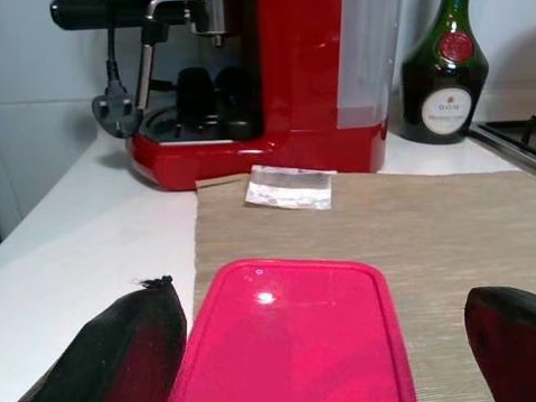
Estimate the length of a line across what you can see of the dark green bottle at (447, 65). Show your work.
Actual size ≈ 8.9 cm
Endpoints: (412, 53), (485, 79)
Size in pixels = sqrt((485 - 412)^2 + (79 - 53)^2) = 77 px
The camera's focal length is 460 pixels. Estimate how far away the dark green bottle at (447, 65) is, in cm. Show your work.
Distance from the camera = focal length * actual size / size in pixels = 460 * 8.9 / 77 = 53.2 cm
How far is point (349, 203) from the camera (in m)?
0.393
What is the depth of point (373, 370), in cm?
12.8
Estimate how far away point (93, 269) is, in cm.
30.8
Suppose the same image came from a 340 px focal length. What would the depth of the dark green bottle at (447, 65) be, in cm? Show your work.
Distance from the camera = focal length * actual size / size in pixels = 340 * 8.9 / 77 = 39.3 cm
